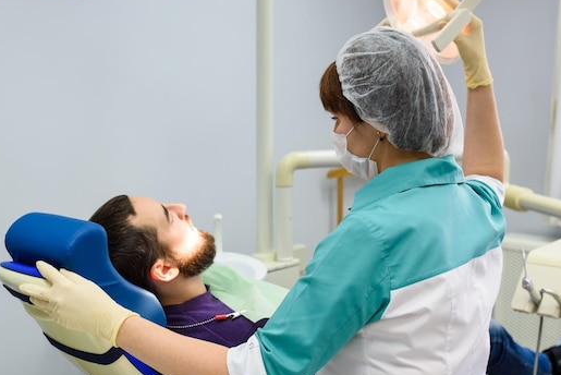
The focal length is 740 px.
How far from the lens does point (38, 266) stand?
4.39ft

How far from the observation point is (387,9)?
5.79 feet

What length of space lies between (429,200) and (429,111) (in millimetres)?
146

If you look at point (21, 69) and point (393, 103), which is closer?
point (393, 103)

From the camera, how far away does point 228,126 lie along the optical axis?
109 inches

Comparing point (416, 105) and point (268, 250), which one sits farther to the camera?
point (268, 250)

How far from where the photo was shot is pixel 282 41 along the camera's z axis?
9.90 ft

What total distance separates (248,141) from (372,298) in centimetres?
178

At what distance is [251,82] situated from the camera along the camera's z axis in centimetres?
283

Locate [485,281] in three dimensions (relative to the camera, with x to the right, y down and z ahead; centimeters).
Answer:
(36, 17, 130)

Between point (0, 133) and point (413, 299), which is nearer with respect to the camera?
point (413, 299)

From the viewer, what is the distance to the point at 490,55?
3.27m

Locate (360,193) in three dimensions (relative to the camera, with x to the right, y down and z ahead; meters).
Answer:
(0.14, 0.01, 1.28)

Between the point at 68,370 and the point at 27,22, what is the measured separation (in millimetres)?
1061

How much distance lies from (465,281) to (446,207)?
13 centimetres

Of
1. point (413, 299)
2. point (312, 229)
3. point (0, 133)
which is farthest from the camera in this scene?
point (312, 229)

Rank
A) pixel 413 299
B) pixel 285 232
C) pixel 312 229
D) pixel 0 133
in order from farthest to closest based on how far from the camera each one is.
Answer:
pixel 312 229 → pixel 285 232 → pixel 0 133 → pixel 413 299

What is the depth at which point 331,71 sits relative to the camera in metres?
1.30

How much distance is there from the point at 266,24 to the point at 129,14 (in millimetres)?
443

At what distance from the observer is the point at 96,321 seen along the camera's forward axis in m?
1.26

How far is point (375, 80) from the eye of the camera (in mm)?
1204

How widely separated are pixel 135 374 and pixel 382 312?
0.56 m

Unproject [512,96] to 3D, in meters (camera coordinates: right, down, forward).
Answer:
(1.02, -0.40, 3.23)
